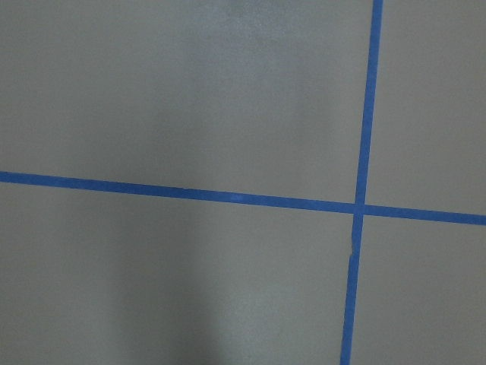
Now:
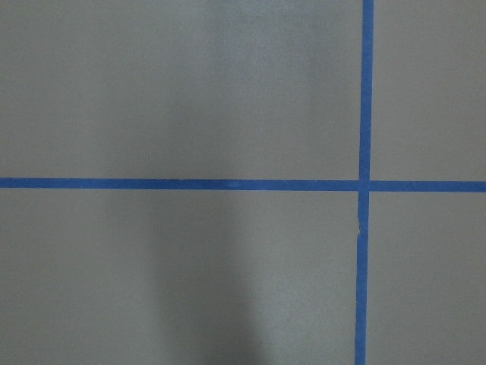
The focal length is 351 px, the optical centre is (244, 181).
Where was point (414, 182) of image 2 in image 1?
[404, 210]
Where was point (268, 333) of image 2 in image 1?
[258, 346]
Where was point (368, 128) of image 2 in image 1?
[366, 156]
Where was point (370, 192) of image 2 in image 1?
[365, 216]
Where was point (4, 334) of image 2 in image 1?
out of view
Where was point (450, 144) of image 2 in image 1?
[438, 177]
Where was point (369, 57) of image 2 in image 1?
[372, 90]
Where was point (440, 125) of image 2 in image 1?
[430, 159]
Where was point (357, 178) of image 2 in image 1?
[351, 201]
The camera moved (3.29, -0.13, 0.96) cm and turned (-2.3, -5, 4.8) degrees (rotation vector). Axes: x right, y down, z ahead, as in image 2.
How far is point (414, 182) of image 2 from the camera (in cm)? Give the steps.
Match in image 1: (404, 210)
Lens distortion: small
Without the rotation = (404, 210) rotated by (2.3, 5, -4.8) degrees = (444, 181)
Disparity in x = 444 - 414 = 30 px
Pixels from centre = 444 - 244 = 200 px
Depth = (focal length * move right - pixels from centre * move ahead) / disparity = (351 * 3.29 - 200 * 0.96) / 30 = (1154.79 - 192) / 30 = 962.79 / 30 = 32.1 cm
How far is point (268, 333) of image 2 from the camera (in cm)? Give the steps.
Match in image 1: (258, 346)
Lens distortion: small
Without the rotation = (258, 346) rotated by (2.3, 5, -4.8) degrees = (301, 327)
Disparity in x = 301 - 268 = 33 px
Pixels from centre = 301 - 244 = 57 px
Depth = (focal length * move right - pixels from centre * move ahead) / disparity = (351 * 3.29 - 57 * 0.96) / 33 = (1154.79 - 54.72) / 33 = 1100.07 / 33 = 33.3 cm
